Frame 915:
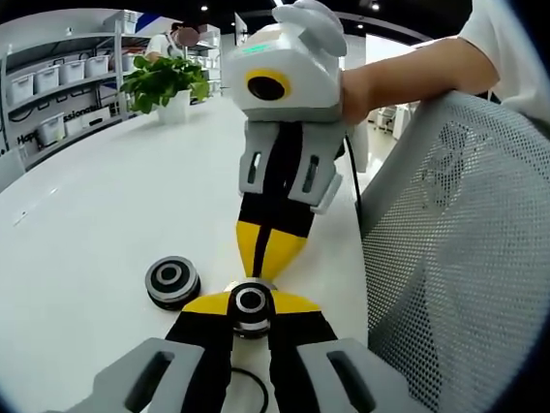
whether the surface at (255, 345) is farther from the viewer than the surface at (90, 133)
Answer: No.
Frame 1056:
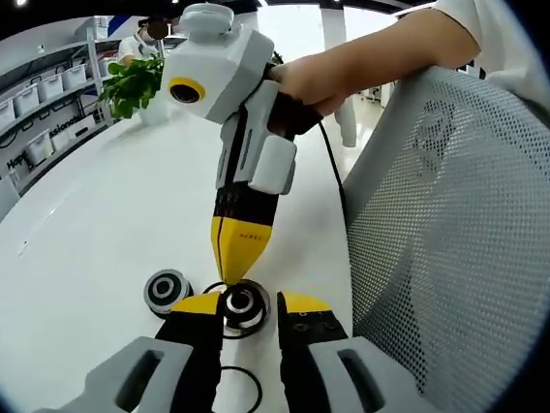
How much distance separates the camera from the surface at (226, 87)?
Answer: 115 millimetres.
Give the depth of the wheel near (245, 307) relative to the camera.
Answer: 132 millimetres.
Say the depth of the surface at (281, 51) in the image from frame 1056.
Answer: 4267 millimetres.
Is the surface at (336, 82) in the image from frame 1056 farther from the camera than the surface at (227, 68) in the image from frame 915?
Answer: Yes.
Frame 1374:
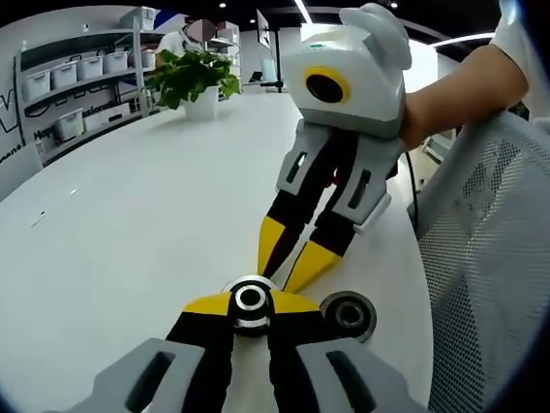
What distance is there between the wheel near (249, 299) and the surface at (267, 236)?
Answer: 48 millimetres.
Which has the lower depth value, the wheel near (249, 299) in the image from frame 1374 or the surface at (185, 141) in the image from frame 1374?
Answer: The wheel near (249, 299) in the image from frame 1374.
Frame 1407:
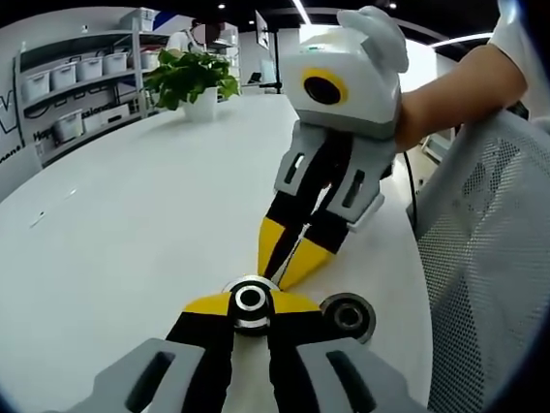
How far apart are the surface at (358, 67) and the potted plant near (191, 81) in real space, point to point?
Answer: 701 millimetres.
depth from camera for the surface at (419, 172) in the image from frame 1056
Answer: 157 millimetres.
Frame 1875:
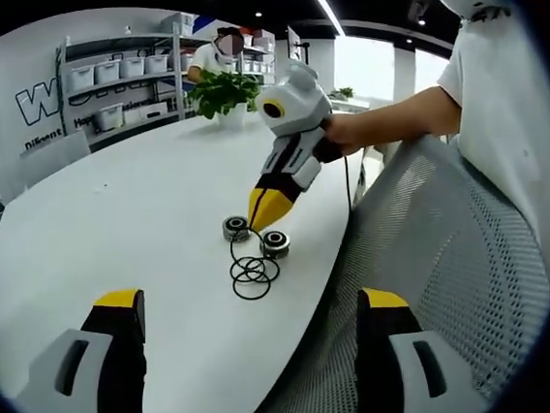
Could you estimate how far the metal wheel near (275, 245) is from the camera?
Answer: 265 millimetres.
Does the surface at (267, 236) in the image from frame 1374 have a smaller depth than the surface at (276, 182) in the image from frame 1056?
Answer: No.
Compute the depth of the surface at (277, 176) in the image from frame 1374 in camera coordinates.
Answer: 300 millimetres.
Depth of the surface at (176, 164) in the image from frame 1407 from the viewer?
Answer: 350 millimetres.
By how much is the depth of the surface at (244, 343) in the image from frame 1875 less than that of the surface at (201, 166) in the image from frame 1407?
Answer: 171 millimetres.
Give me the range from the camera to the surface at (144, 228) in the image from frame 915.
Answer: 197 millimetres.
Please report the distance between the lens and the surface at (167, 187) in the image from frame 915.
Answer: 272 millimetres.
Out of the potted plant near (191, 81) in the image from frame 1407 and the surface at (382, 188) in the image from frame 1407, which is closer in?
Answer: The surface at (382, 188) in the image from frame 1407.
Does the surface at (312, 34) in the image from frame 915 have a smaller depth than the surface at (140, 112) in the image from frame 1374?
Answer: Yes.
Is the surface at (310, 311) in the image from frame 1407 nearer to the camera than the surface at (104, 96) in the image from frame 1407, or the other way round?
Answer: The surface at (310, 311) in the image from frame 1407.
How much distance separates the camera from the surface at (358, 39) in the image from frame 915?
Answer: 3817 millimetres.
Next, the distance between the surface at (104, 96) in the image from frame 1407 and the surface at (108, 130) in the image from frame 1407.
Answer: 547 millimetres.
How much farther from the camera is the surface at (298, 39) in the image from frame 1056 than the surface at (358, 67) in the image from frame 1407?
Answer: 3920 millimetres.
